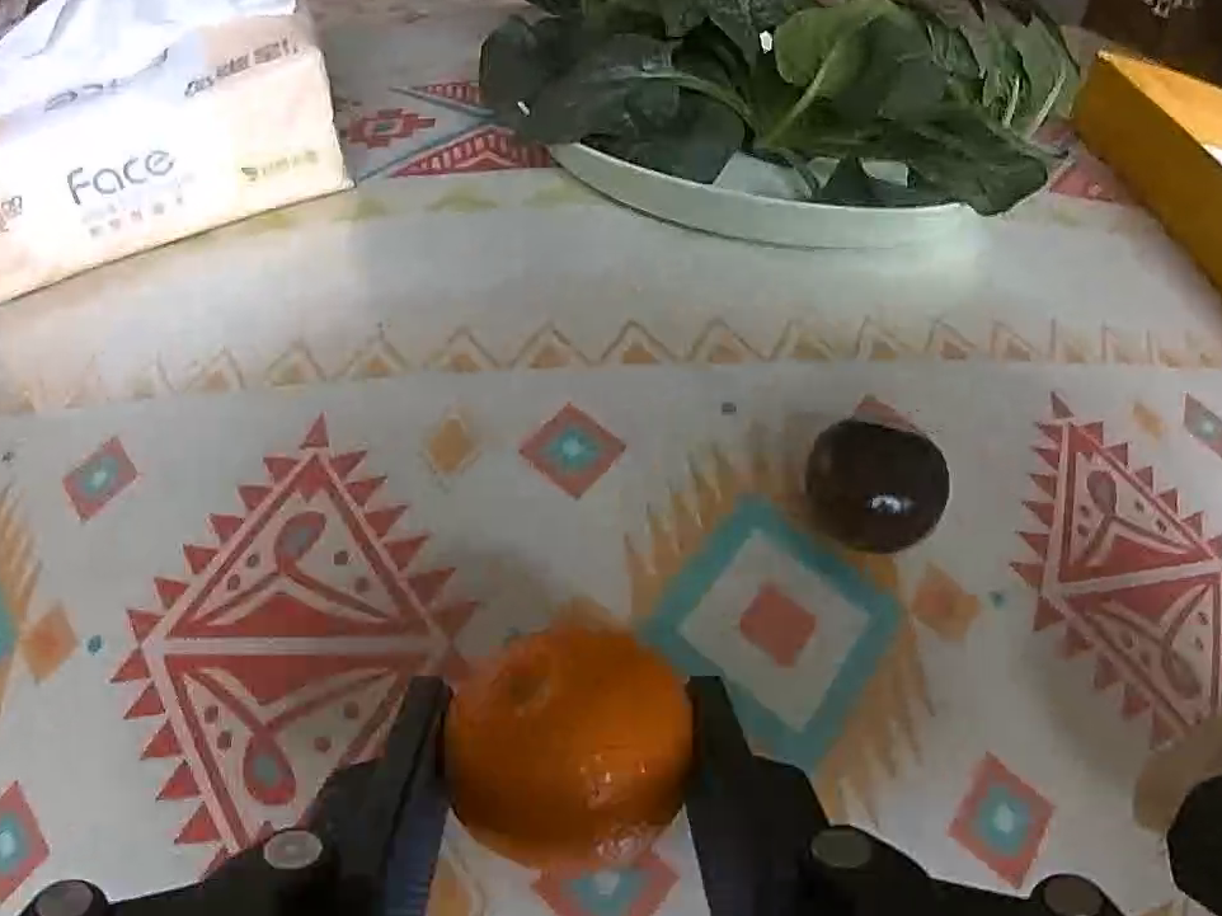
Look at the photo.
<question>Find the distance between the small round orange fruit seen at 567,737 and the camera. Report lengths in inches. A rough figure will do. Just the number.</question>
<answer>4</answer>
